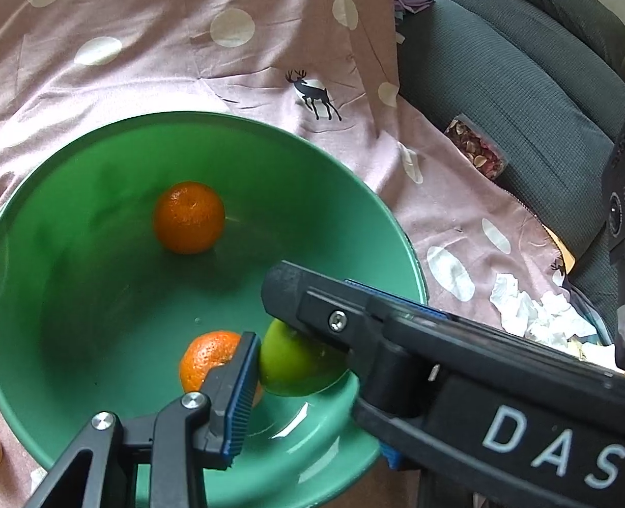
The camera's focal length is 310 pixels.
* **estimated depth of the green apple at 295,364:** 9.4 centimeters
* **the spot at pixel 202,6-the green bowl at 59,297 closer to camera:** The green bowl at 59,297
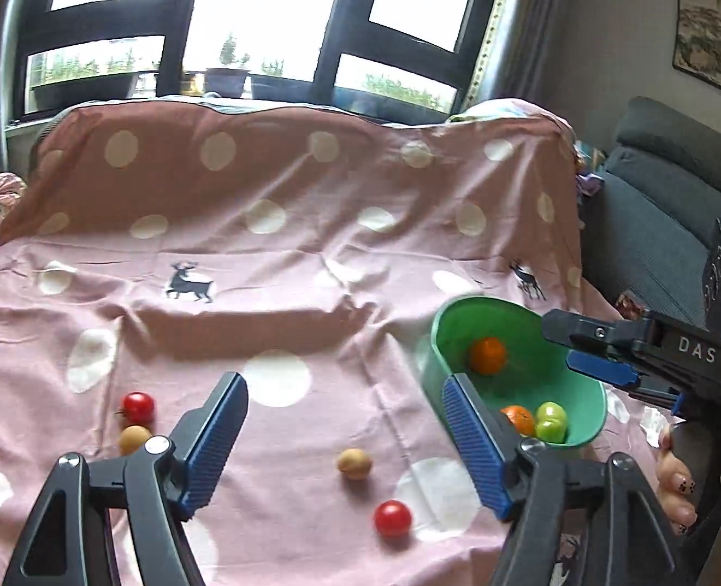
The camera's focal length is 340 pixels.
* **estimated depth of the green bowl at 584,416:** 28.0 centimeters
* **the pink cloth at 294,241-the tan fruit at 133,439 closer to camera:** The tan fruit
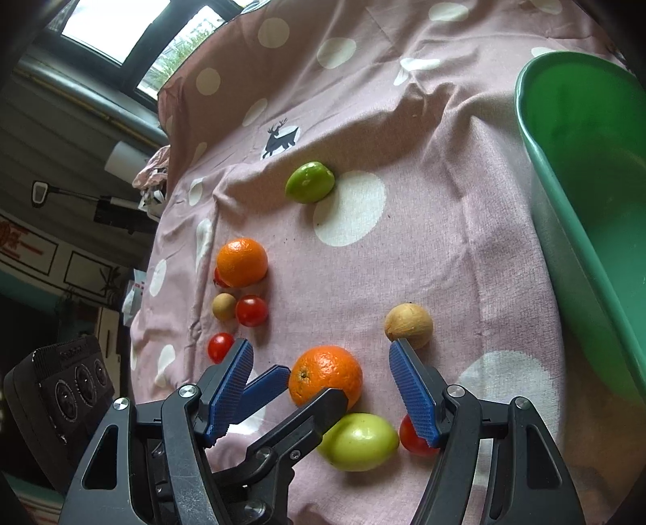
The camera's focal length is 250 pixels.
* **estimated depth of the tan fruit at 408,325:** 11.8 centimeters
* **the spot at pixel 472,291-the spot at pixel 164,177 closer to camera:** The spot at pixel 472,291
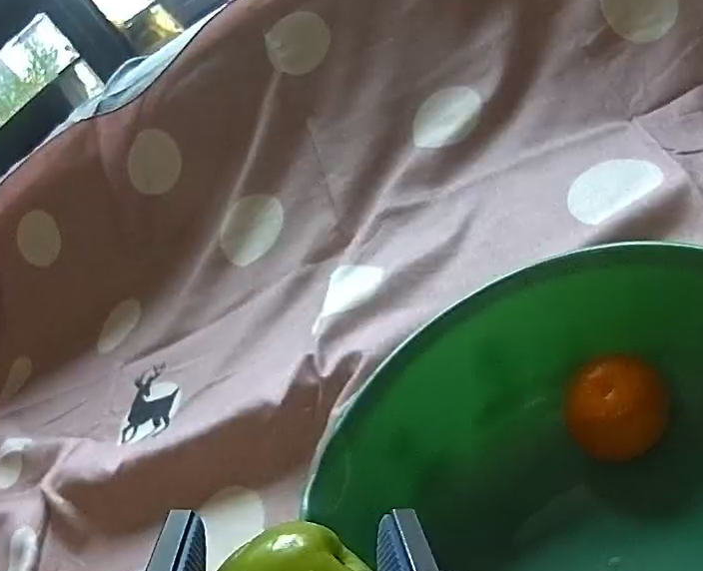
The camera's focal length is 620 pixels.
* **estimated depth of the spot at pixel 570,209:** 38.5 centimeters
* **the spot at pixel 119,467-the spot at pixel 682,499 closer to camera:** The spot at pixel 682,499
